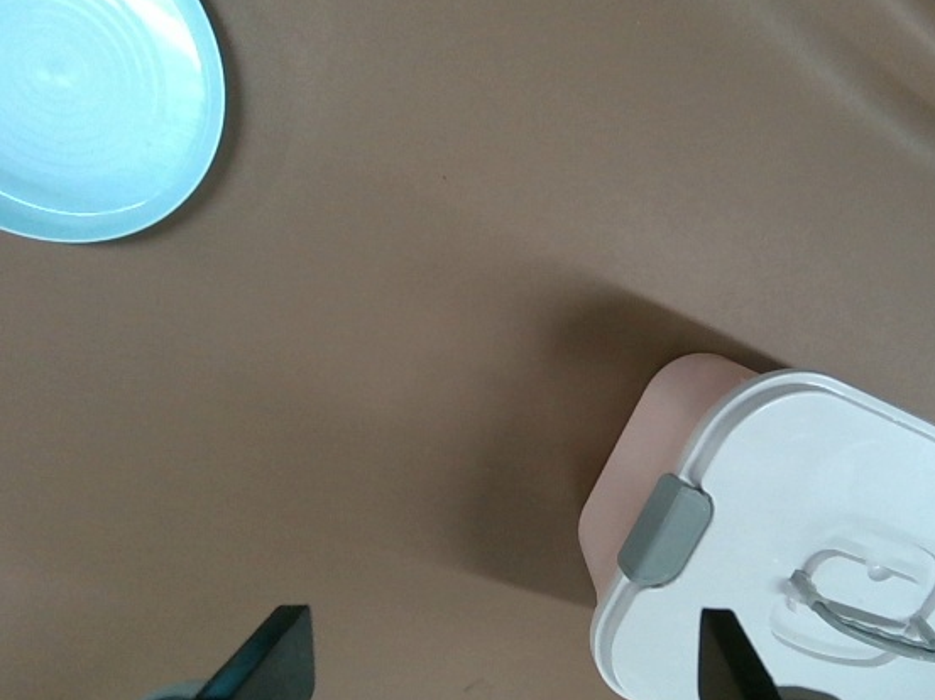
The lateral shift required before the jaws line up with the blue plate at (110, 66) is 23.6 centimeters left.
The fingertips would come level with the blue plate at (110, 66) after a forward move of 22.3 centimeters.
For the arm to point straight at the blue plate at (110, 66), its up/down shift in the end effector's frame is 22.9 centimeters up.
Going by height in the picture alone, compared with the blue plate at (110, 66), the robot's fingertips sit lower.
